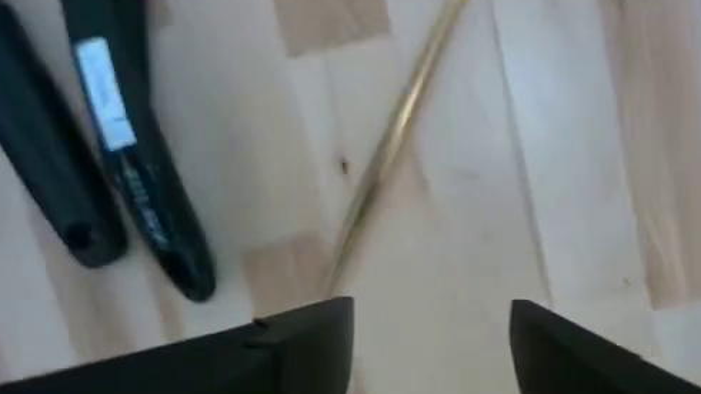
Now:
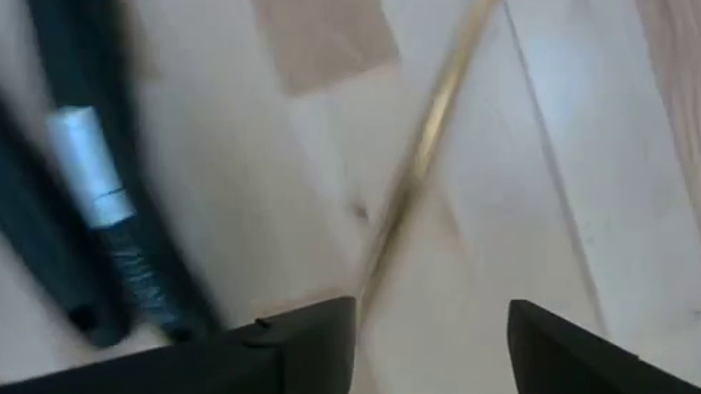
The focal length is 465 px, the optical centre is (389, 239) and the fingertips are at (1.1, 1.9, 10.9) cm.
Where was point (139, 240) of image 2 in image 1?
[140, 165]
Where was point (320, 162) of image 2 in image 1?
[311, 118]
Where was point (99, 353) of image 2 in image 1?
[90, 272]
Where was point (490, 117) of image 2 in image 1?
[466, 95]
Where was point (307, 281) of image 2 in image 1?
[292, 225]
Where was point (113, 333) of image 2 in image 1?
[107, 253]
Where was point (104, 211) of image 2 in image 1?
[110, 136]
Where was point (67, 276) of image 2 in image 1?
[67, 193]
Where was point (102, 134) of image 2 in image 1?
[111, 65]
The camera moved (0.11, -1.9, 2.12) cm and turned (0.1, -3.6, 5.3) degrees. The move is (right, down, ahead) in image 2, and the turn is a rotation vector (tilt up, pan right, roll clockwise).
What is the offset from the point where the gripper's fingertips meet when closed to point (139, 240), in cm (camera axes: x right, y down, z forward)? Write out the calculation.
Match in image 1: (140, 165)
Lens distortion: small
With the camera's turn undone = (140, 165) rotated by (-0.1, 3.6, -5.3) degrees = (171, 189)
Shift in y = 189 - 240 = -51 px
Pixels from centre = 189 - 239 = -50 px
Depth = (focal length * move down - pixels from centre * move ahead) / shift = (465 * (-1.9) - (-50) * 2.12) / (-51) = (-883.5 - (-106)) / (-51) = -777.5 / (-51) = 15.2 cm
Right of the camera = (x - centre x) * depth / focal length = (139 - 389) * 15.2 / 465 = -8.2 cm
Down from the camera = (y - centre y) * depth / focal length = (240 - 239) * 15.2 / 465 = 0.0 cm
From the fingertips = (right, down, depth) - fingertips = (-8.2, 0.0, 15.2) - (1.1, 1.9, 10.9) = (-9.3, -1.9, 4.3) cm
Would the fingertips close on that exact spot? no
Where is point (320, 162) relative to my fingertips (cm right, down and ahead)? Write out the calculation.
Match in image 1: (311, 118)
Lens distortion: small
With the camera's turn undone = (311, 118) rotated by (-0.1, 3.6, -5.3) degrees = (330, 126)
Shift in y = 126 - 162 = -36 px
Pixels from centre = 126 - 239 = -113 px
Depth = (focal length * move down - pixels from centre * move ahead) / shift = (465 * (-1.9) - (-113) * 2.12) / (-36) = (-883.5 - (-239.56)) / (-36) = -643.94 / (-36) = 17.9 cm
Right of the camera = (x - centre x) * depth / focal length = (320 - 389) * 17.9 / 465 = -2.7 cm
Down from the camera = (y - centre y) * depth / focal length = (162 - 239) * 17.9 / 465 = -3.0 cm
From the fingertips = (right, down, depth) - fingertips = (-2.7, -3.0, 17.9) - (1.1, 1.9, 10.9) = (-3.8, -4.9, 7.0) cm
Would the fingertips close on that exact spot? no
